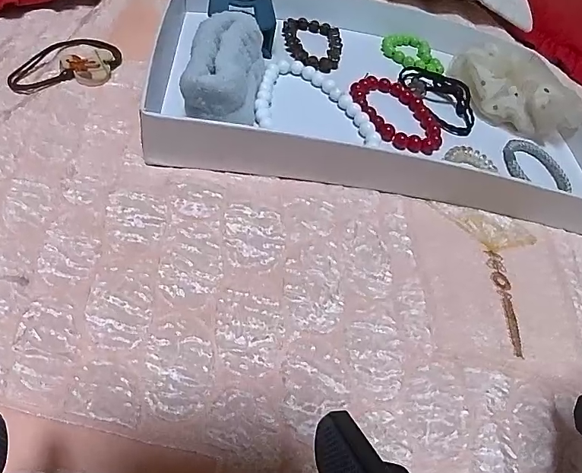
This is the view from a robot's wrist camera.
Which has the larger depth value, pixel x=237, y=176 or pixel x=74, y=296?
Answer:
pixel x=237, y=176
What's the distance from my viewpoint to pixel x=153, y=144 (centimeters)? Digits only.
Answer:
22.4
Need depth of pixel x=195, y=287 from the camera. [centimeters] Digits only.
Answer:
19.3
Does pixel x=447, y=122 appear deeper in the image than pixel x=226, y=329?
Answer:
yes
